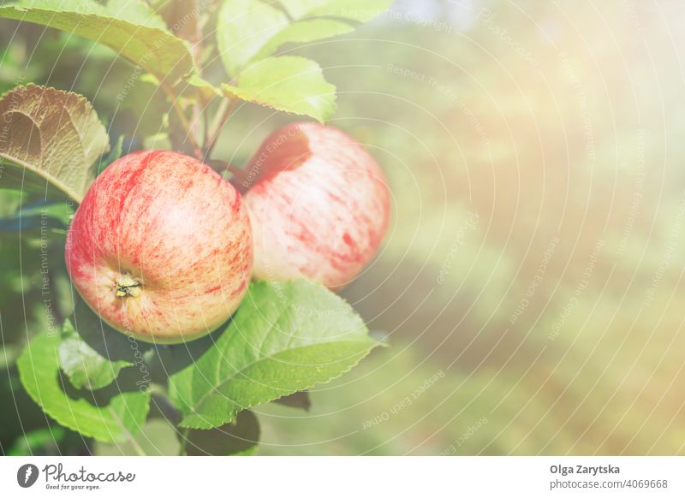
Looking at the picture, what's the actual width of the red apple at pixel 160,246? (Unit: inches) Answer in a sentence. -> From the image, the width of the red apple at pixel 160,246 is estimated at 3 in.
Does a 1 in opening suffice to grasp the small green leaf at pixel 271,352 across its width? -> No
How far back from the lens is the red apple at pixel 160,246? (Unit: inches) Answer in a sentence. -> From where the picture was taken, the red apple at pixel 160,246 is about 13 in away.
